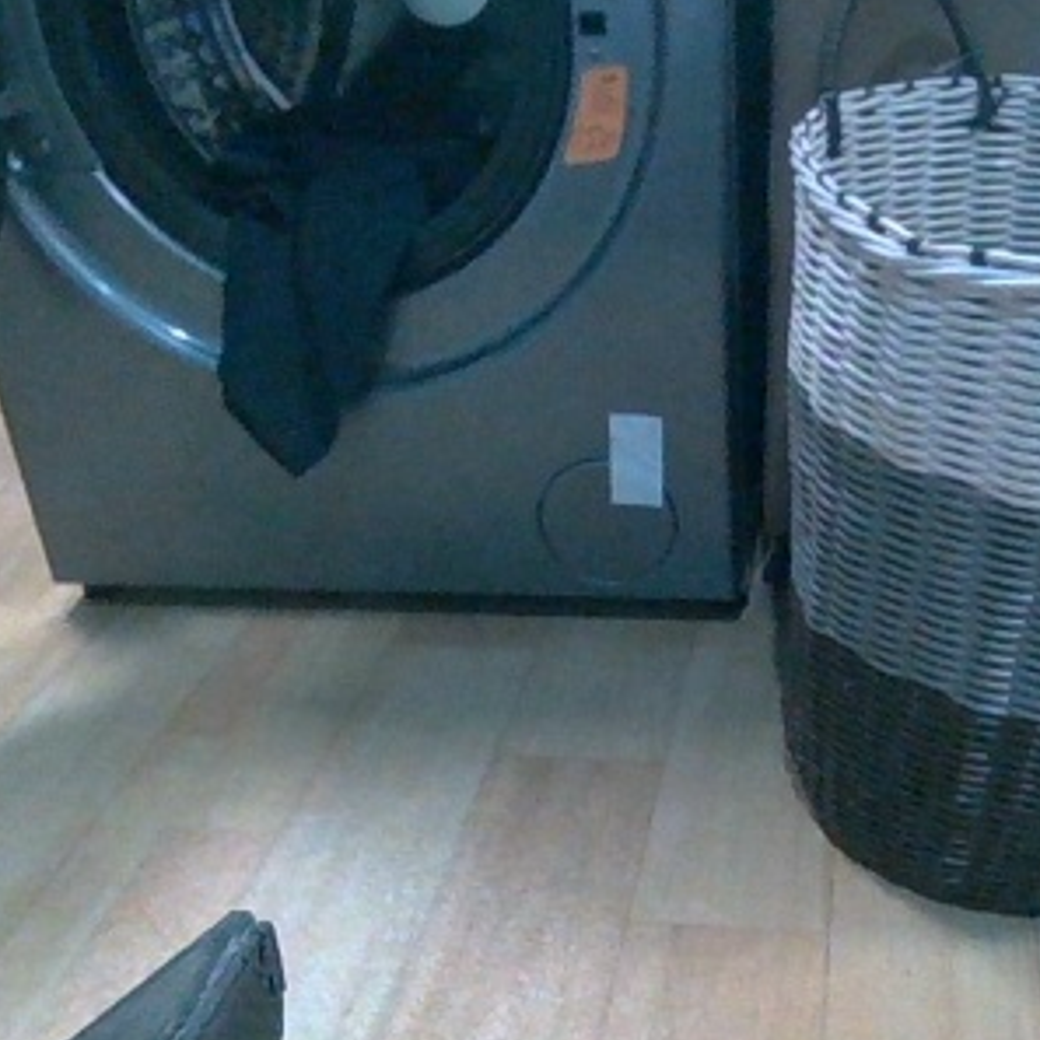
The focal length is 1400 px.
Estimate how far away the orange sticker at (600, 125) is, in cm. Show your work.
Actual size ≈ 6.4 cm
Endpoints: (592, 164), (612, 68)
Apparent size = sqrt((612 - 592)^2 + (164 - 68)^2) = 98 px
Depth = focal length * actual size / apparent size = 1400 * 6.4 / 98 = 91.4 cm
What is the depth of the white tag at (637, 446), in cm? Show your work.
Actual size ≈ 7.3 cm
Endpoints: (637, 414), (637, 505)
Apparent size = 505 - 414 = 91 px
Depth = focal length * actual size / apparent size = 1400 * 7.3 / 91 = 112.3 cm
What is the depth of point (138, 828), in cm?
97.6
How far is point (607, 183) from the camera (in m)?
0.97
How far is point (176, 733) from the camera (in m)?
1.07
